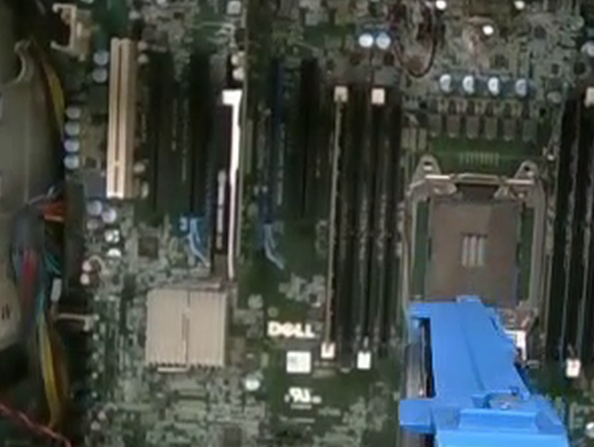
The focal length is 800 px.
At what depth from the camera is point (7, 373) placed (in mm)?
468

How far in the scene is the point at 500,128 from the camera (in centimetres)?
43.8

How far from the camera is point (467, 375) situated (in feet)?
0.47

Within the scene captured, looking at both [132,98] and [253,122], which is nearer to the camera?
[253,122]

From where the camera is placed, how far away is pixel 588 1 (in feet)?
1.41

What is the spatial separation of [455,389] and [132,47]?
36.3 cm

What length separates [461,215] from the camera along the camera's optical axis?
0.44 metres

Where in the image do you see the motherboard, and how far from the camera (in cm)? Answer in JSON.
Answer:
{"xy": [360, 219], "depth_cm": 45.0}

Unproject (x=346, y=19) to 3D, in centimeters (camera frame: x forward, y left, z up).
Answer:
(44.8, -2.8, 11.3)

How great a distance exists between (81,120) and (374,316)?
197 millimetres

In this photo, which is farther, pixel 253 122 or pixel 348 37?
pixel 348 37

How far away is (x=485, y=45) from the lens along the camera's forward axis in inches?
17.23

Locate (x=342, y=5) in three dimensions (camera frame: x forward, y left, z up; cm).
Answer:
(44.9, -2.6, 12.1)

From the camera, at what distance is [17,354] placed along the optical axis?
475 mm

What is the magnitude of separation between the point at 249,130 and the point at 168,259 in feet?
0.36

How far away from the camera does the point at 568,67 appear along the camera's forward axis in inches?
17.07

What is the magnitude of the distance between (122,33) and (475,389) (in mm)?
381

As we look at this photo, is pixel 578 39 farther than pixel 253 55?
Yes
